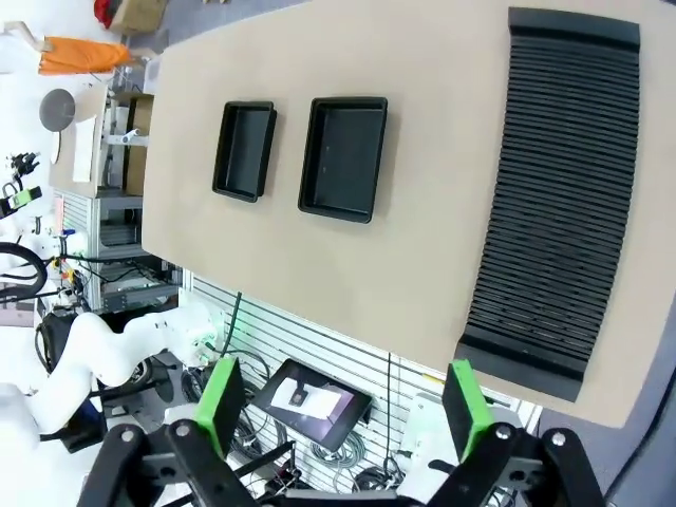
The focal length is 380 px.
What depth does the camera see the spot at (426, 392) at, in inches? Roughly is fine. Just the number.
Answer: 28
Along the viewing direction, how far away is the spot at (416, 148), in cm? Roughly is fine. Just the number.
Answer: 53
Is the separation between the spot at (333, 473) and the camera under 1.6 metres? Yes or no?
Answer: yes
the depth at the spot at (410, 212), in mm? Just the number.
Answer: 545
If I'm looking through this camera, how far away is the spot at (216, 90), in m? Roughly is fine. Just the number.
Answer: 0.76
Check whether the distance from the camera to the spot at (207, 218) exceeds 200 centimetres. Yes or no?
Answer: no
